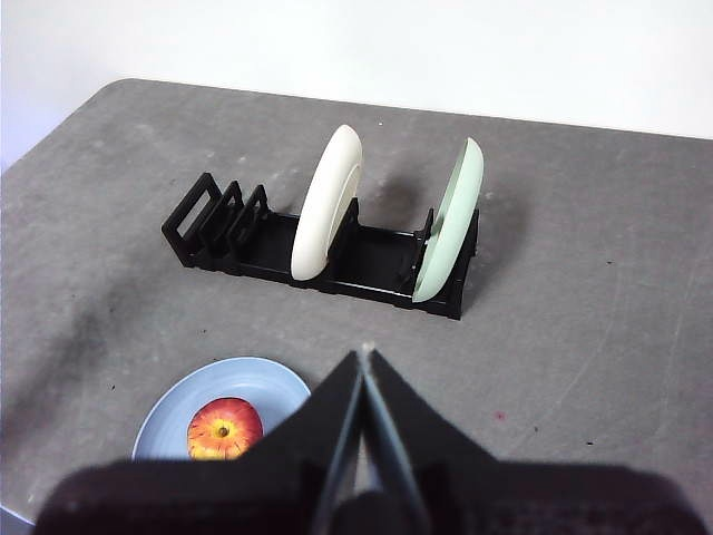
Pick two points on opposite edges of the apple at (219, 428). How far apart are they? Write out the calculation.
Physical size: about 7.3 cm
Endpoints: (188, 429), (262, 427)
Apparent size = sqrt((262 - 188)^2 + (429 - 427)^2) = 74 px
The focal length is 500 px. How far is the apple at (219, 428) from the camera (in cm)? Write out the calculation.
Depth = focal length * physical size / apparent size = 500 * 7.3 / 74 = 49.3 cm
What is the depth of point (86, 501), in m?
0.05
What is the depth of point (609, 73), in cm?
74.6
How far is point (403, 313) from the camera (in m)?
0.63
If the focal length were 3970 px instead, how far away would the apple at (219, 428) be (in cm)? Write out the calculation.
Depth = focal length * physical size / apparent size = 3970 * 7.3 / 74 = 391.6 cm
